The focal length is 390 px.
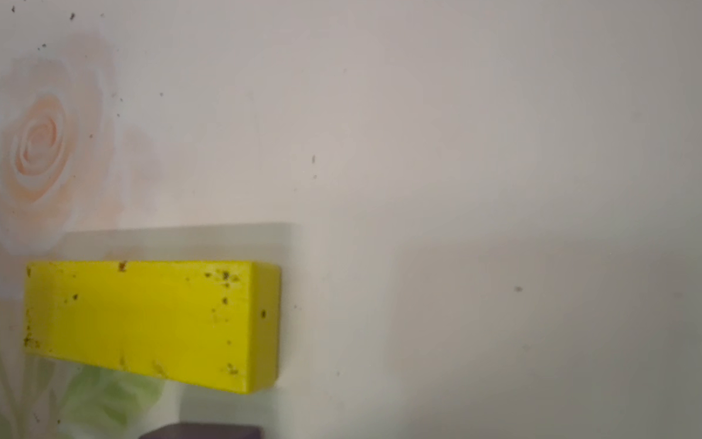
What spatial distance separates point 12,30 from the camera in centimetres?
15.5

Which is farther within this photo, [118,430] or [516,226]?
[118,430]

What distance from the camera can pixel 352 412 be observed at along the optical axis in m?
0.089

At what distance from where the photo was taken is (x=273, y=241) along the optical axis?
0.336 ft

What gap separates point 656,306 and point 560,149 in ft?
0.101

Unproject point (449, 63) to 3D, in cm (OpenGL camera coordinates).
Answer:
(2.0, 3.0, -9.6)

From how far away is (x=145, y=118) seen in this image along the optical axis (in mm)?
123

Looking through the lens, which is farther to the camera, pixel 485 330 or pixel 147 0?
pixel 147 0

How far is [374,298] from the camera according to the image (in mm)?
92

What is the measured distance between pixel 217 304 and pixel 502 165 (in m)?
0.068

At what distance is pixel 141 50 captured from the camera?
128mm

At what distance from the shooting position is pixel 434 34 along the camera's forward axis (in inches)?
3.85

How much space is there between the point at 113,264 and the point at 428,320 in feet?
0.277

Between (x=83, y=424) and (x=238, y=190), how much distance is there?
9.4 cm

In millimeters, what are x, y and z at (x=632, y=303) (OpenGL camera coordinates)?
(49, -15, -79)

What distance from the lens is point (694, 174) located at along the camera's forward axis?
0.262 ft

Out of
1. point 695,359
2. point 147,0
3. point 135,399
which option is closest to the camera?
point 695,359

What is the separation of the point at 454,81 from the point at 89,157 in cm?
11.9

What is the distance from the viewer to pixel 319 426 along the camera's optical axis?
0.299 ft

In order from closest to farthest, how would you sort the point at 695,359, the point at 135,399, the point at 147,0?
the point at 695,359, the point at 135,399, the point at 147,0

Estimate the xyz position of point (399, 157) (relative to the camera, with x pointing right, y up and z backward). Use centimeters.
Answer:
(1.0, 1.2, -9.6)

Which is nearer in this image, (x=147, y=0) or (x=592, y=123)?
(x=592, y=123)

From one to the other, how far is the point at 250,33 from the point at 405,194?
0.062 metres
